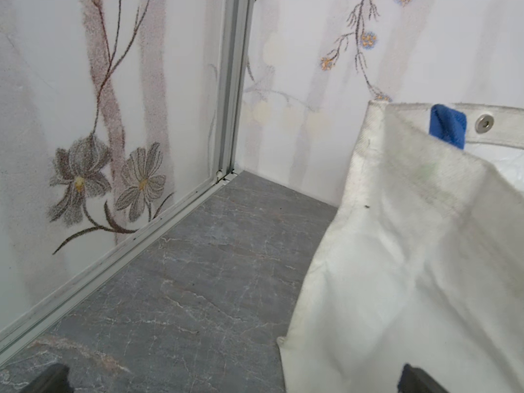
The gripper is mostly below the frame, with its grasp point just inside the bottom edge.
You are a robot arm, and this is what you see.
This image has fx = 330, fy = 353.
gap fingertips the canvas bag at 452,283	12 centimeters
